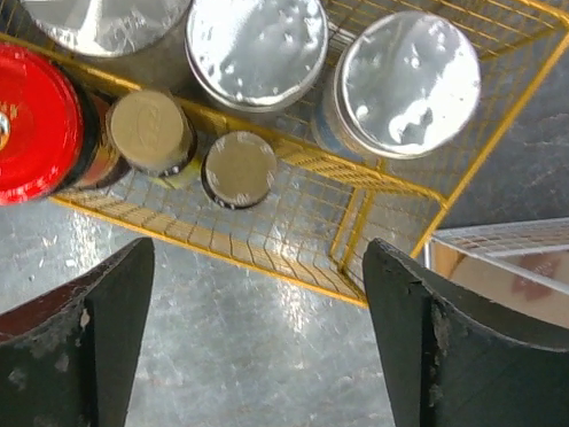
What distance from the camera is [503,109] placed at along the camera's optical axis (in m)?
0.380

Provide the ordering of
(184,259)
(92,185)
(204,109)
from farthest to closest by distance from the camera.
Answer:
(184,259) > (92,185) > (204,109)

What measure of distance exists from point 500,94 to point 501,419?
14.52 inches

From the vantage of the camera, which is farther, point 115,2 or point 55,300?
point 115,2

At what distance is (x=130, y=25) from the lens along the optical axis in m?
0.162

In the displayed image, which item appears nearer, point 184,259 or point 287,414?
point 184,259

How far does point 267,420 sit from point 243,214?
18.0 cm

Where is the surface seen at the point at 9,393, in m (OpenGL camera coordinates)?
(-0.040, -0.026, -0.063)

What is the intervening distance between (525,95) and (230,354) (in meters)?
0.294

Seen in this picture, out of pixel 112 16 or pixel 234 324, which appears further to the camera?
pixel 234 324

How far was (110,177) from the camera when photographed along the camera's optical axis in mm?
274

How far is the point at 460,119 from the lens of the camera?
0.181m

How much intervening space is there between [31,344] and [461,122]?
0.550ft

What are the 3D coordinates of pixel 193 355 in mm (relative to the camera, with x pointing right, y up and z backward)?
(-77, -118, -376)

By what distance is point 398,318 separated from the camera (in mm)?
116

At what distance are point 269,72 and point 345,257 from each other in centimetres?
19.5

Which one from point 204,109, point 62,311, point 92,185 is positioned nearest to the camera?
point 62,311

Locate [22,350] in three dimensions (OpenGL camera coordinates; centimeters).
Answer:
(-4.0, -2.1, -6.7)

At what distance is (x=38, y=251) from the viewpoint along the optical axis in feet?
1.151

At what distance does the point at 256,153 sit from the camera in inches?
6.99

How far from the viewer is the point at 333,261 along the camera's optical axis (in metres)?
0.379

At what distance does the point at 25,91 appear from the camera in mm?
172
